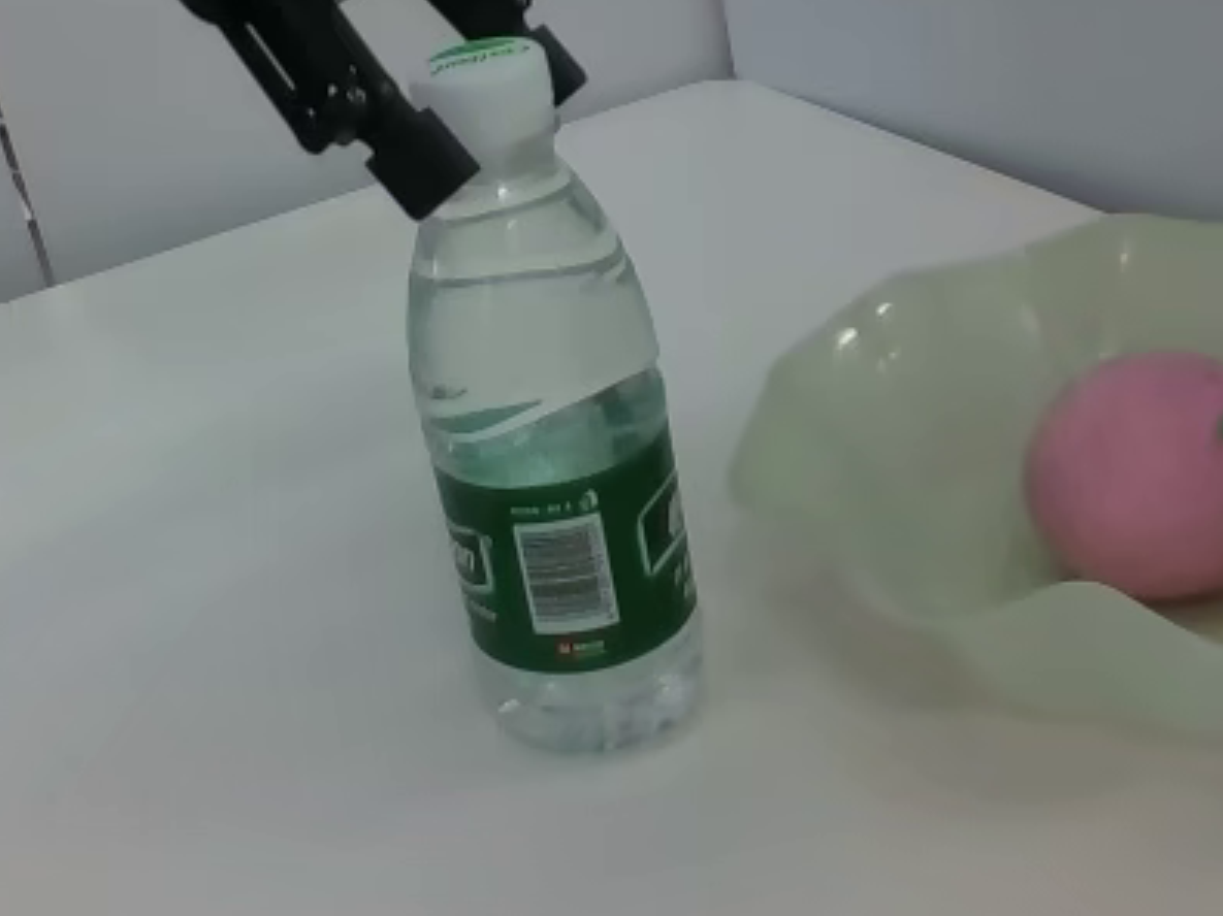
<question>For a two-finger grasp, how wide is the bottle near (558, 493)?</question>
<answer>Approx. 0.06 m.</answer>
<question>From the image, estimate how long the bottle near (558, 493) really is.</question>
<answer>Approx. 0.18 m.</answer>
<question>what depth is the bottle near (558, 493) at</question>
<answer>Approx. 0.44 m.</answer>
